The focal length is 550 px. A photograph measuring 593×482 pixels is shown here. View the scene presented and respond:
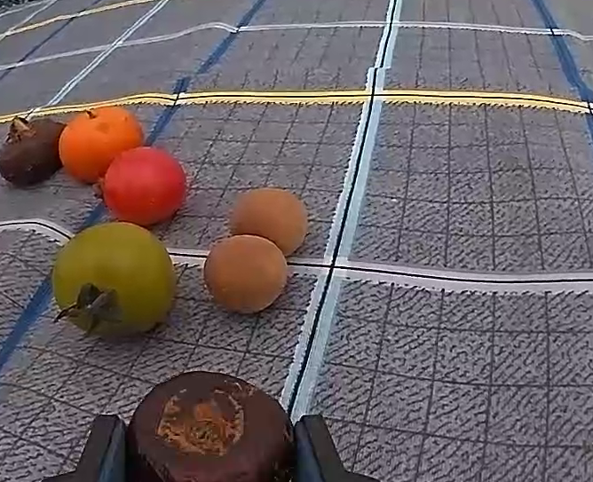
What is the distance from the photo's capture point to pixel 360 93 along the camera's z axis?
261 millimetres

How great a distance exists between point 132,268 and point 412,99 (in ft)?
0.529

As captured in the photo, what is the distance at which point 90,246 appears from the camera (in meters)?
0.152

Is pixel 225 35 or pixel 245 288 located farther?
pixel 225 35

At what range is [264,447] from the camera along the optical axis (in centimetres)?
10.5

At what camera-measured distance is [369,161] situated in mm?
218

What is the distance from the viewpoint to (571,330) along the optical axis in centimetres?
14.5

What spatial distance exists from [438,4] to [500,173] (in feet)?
0.659

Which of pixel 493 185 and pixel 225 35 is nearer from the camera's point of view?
pixel 493 185

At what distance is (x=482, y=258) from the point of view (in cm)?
17.1

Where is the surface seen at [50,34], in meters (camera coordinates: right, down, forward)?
(-0.225, -0.203, 0.455)

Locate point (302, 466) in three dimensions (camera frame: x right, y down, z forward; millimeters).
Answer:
(2, 45, 103)

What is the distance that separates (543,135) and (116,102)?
22.6 cm

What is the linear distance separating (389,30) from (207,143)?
0.150 m

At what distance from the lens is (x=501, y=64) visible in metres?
0.269

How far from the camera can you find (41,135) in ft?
0.790

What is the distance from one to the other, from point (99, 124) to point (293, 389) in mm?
147

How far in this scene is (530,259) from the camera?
0.168m

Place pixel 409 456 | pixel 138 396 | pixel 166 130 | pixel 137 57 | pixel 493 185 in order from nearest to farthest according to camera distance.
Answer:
1. pixel 409 456
2. pixel 138 396
3. pixel 493 185
4. pixel 166 130
5. pixel 137 57

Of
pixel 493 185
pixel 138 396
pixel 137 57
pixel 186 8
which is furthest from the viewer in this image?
pixel 186 8

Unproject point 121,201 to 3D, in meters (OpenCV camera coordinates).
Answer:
(-0.065, -0.015, 0.196)

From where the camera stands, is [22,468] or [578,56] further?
[578,56]

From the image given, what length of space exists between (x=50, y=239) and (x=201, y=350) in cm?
9.0
